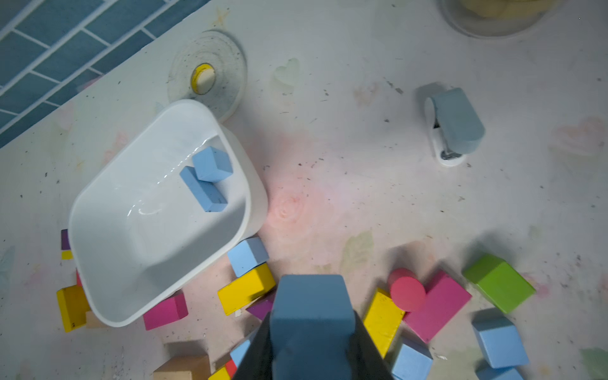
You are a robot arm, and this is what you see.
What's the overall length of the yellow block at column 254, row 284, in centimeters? about 6.5 cm
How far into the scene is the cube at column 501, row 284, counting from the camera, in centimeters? about 17.6 cm
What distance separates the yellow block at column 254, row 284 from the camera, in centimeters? about 23.7 cm
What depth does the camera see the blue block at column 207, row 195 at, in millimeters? about 257 mm
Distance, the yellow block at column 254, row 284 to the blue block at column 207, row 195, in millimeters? about 112 mm
